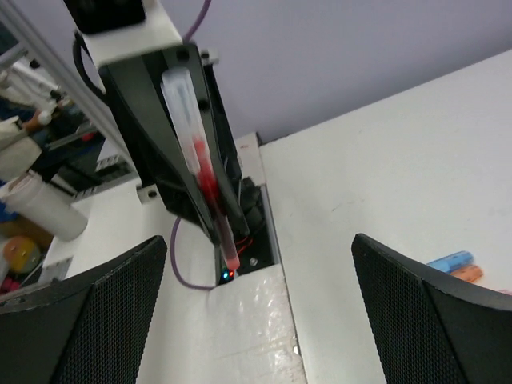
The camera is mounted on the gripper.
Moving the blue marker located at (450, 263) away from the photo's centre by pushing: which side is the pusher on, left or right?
left

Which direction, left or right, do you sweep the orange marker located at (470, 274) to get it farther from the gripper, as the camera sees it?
right

